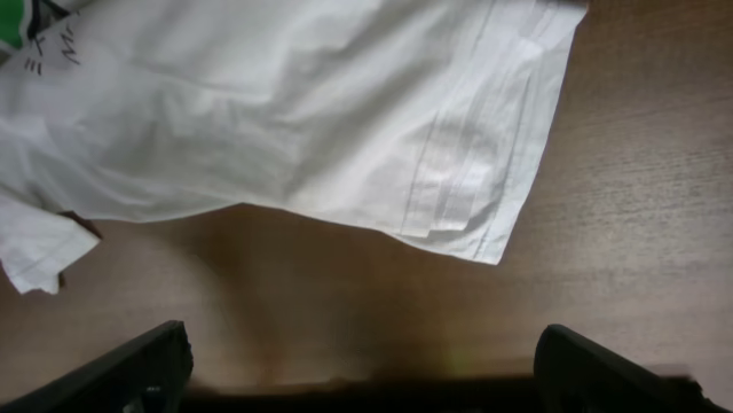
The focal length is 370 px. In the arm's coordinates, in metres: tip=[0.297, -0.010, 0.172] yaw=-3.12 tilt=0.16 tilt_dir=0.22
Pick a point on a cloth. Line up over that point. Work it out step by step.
Cloth: pixel (347, 113)
Going straight down, the gripper lands at: (406, 139)
Offset right in the image: about -0.041 m
Offset up in the image: about 0.017 m
Image right, in the arm's axes = (cos(yaw), sin(yaw)) = (cos(-3.12), sin(-3.12)) = (-1.000, -0.022)
Image up, in the arm's axes = (-sin(yaw), cos(yaw)) = (0.022, -1.000)
Move = offset right * image right + offset up * image up = -0.041 * (-1.000, -0.022) + 0.017 * (0.022, -1.000) = (0.041, -0.016) m
Target = tip + move = (0.297, -0.010) + (0.041, -0.016) = (0.338, -0.026) m
Distance to move = sqrt(0.041^2 + (-0.016)^2) = 0.044 m
Lined up to begin with (within 0.02 m)? 0.044 >= 0.02, so no
